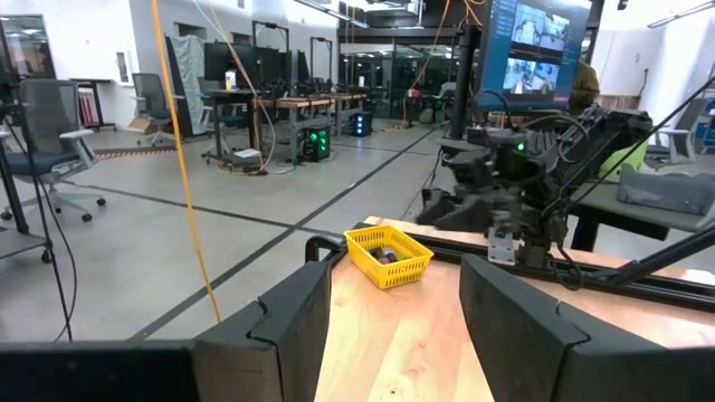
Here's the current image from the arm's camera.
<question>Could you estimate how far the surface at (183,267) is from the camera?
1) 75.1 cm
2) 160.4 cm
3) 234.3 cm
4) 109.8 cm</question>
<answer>3</answer>
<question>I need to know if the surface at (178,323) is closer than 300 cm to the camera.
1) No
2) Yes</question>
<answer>2</answer>
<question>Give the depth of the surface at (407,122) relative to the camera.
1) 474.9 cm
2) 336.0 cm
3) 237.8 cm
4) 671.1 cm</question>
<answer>4</answer>
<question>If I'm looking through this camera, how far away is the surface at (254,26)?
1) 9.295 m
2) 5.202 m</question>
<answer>2</answer>
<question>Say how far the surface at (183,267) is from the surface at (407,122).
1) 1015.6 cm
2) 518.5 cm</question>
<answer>2</answer>
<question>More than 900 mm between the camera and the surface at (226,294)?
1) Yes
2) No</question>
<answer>1</answer>
